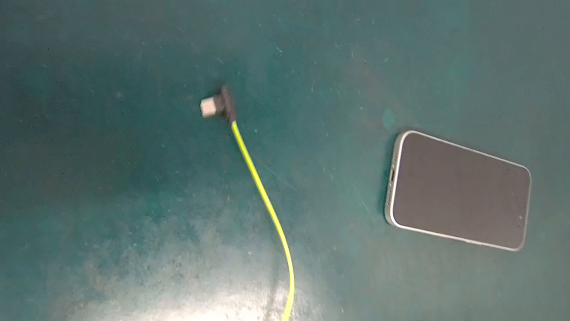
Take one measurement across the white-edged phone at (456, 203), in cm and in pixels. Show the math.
Real size ≈ 7.5 cm
Edges: (450, 238), (468, 148)
Size in pixels = √((468 − 450)² + (238 − 148)²) = 92 px
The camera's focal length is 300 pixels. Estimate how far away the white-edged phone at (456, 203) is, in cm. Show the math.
Depth = focal length × real size ÷ size in pixels = 300 × 7.5 ÷ 92 = 24.5 cm
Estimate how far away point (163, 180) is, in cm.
18.4
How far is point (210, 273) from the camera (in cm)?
19.3
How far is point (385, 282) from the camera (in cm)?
23.6
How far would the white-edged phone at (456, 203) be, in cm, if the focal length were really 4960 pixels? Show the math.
Depth = focal length × real size ÷ size in pixels = 4960 × 7.5 ÷ 92 = 404.3 cm
